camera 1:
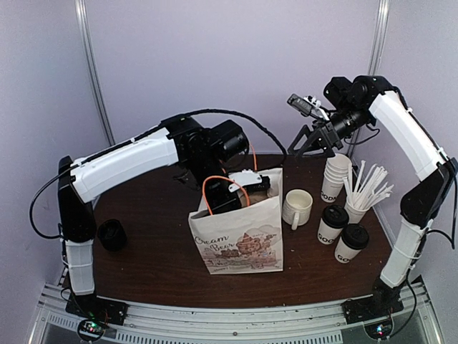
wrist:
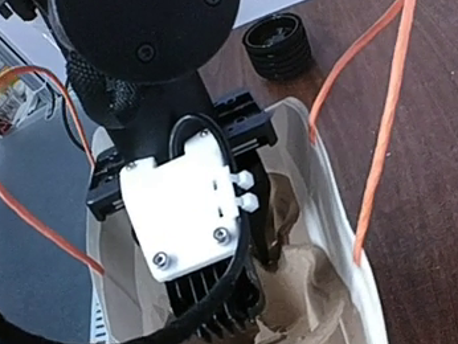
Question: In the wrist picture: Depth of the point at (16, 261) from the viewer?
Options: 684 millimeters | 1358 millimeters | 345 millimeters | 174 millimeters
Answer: 684 millimeters

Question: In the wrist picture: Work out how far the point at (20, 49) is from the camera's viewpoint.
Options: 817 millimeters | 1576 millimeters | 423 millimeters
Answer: 817 millimeters

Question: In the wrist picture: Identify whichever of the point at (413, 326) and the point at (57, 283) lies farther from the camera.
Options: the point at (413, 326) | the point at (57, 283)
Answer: the point at (57, 283)

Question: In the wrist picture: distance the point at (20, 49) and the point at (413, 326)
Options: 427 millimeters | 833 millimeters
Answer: 833 millimeters

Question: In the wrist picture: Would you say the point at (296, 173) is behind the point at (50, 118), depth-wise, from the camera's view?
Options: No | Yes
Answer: No

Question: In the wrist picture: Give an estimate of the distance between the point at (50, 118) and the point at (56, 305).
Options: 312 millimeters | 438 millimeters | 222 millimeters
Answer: 438 millimeters

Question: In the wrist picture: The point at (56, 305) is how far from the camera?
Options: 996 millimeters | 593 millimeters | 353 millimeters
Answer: 593 millimeters

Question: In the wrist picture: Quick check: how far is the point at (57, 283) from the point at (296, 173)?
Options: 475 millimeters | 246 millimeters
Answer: 475 millimeters

